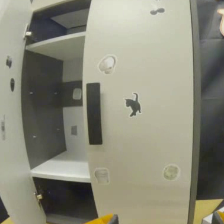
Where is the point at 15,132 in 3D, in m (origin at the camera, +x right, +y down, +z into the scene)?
(-0.281, 0.051, 0.489)

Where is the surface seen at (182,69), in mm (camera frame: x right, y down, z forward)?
(150, -111, 392)

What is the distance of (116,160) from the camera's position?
1.391ft

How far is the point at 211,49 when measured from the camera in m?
0.85

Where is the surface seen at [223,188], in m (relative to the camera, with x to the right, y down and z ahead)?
(0.622, 0.487, 0.856)

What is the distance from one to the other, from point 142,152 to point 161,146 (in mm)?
47

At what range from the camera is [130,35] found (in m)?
0.40

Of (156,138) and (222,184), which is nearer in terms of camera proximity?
(156,138)

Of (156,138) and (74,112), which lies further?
(74,112)

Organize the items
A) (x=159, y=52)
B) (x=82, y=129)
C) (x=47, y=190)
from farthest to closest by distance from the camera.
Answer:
(x=82, y=129)
(x=47, y=190)
(x=159, y=52)

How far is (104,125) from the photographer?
421 millimetres

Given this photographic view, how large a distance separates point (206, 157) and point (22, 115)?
882 millimetres

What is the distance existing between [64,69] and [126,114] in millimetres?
502

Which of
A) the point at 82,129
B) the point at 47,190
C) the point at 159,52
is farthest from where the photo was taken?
the point at 82,129

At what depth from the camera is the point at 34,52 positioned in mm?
589

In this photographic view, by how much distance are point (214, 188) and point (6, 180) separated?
101.8 centimetres

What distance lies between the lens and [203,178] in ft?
2.90

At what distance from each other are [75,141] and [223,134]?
0.73 metres

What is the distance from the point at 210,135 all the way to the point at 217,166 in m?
0.21

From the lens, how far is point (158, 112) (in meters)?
0.40

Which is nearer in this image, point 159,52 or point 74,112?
point 159,52

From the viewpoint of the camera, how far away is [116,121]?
16.42 inches

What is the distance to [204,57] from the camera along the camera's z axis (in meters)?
0.86
